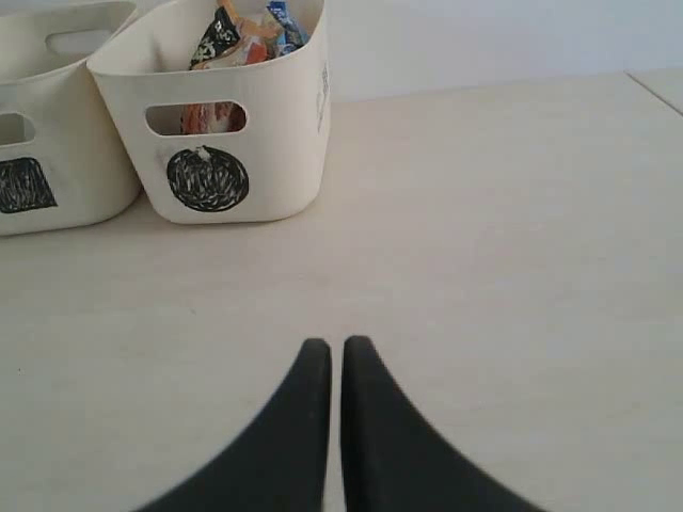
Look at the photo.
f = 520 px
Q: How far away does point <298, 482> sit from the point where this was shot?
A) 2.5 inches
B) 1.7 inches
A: A) 2.5 inches
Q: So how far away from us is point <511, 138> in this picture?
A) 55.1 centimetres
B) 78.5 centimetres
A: A) 55.1 centimetres
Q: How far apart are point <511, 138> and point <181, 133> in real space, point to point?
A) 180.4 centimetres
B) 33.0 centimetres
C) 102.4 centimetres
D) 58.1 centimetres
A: B) 33.0 centimetres
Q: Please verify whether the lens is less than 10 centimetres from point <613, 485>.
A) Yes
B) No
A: B) No
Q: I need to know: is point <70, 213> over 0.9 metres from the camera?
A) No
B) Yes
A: A) No
